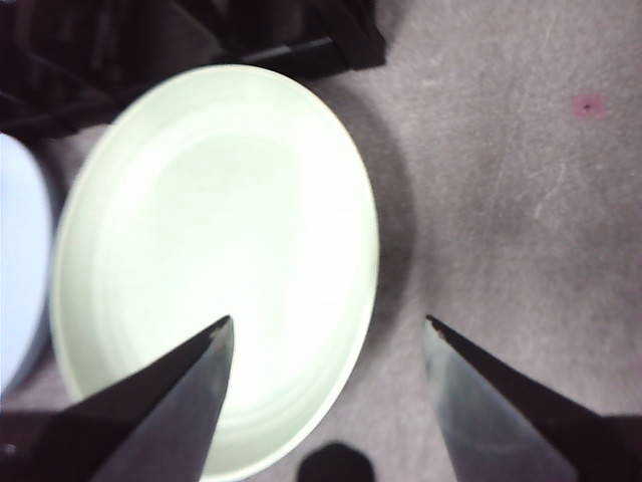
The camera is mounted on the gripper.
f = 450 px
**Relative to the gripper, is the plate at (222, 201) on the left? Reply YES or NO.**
YES

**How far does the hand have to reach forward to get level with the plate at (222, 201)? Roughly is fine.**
0.14 meters

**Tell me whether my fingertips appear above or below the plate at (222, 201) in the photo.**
below

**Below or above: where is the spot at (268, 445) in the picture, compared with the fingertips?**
below

